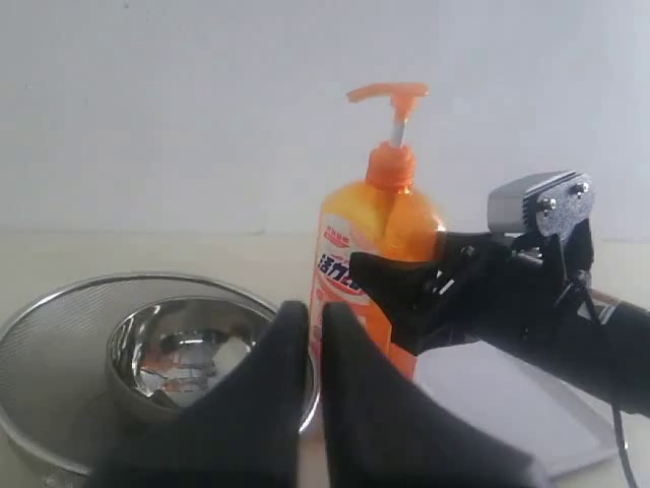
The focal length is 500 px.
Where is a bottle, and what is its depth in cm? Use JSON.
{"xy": [378, 216], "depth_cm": 34.0}
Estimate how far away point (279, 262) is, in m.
0.670
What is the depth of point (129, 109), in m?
0.556
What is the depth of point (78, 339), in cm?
35.6
